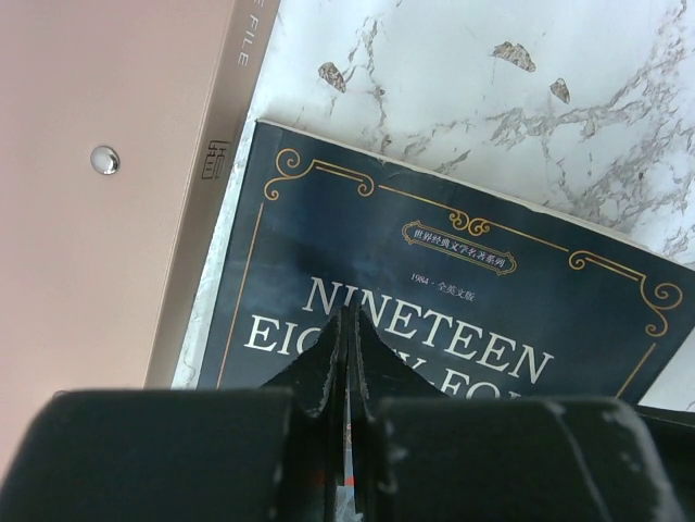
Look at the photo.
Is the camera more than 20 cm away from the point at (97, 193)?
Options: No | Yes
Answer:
No
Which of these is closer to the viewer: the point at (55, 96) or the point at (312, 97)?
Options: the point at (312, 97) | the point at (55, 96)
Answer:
the point at (55, 96)
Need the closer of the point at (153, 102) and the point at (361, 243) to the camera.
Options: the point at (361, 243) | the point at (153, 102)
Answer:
the point at (153, 102)
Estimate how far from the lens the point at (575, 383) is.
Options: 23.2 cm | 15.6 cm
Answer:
15.6 cm
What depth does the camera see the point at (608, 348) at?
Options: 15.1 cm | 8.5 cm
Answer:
15.1 cm
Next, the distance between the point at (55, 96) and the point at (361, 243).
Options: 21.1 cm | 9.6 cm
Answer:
9.6 cm
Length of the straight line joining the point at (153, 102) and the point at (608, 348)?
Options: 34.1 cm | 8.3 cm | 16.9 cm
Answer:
16.9 cm
